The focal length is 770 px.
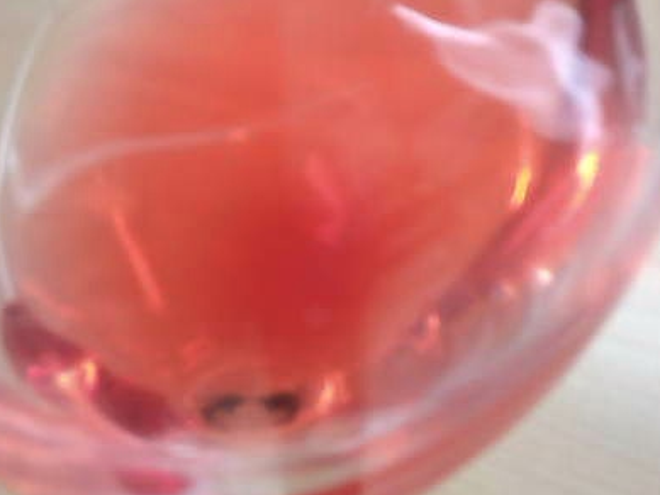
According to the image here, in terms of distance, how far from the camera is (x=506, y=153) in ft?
0.811

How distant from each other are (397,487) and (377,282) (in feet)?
0.195

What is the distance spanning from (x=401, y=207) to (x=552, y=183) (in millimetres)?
48

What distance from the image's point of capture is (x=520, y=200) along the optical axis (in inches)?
9.37

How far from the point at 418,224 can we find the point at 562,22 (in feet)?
0.308

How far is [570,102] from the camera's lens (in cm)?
25.1

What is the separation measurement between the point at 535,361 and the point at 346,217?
74mm

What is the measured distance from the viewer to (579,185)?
0.779ft

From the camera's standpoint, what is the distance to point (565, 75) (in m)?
0.256

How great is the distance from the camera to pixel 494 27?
0.273m

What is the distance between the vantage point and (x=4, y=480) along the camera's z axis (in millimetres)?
245

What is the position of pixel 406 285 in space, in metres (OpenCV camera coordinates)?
(0.023, 0.011, 0.230)

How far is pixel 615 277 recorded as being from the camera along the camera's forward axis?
0.219 meters

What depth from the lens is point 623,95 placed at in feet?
0.814

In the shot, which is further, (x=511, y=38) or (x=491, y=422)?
(x=511, y=38)

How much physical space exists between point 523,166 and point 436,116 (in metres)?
0.035

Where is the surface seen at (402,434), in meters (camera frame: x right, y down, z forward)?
(0.020, 0.051, 0.211)

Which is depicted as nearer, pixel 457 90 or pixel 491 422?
pixel 491 422

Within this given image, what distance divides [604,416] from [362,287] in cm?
7.7

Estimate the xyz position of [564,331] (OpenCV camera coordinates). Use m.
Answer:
(0.066, 0.024, 0.215)
